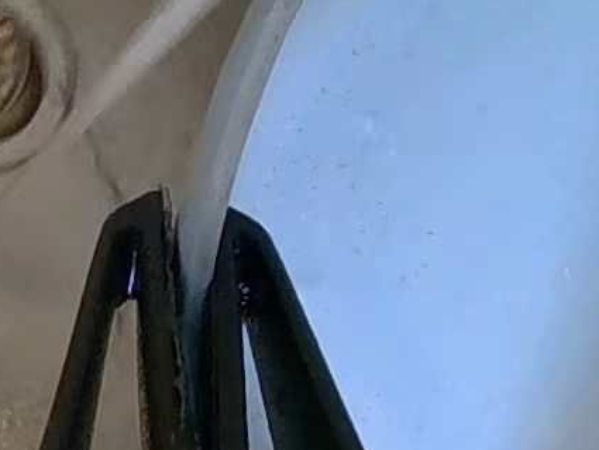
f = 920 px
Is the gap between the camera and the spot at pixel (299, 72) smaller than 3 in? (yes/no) No
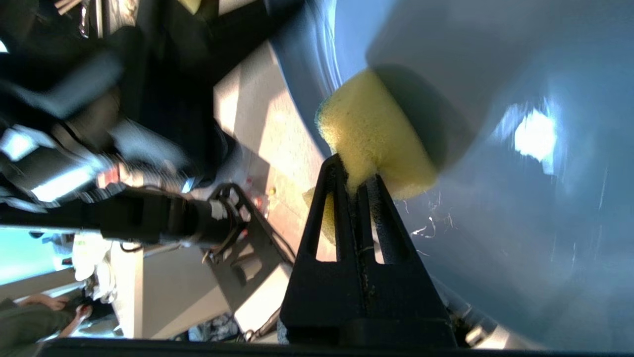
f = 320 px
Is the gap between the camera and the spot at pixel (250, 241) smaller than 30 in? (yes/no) Yes
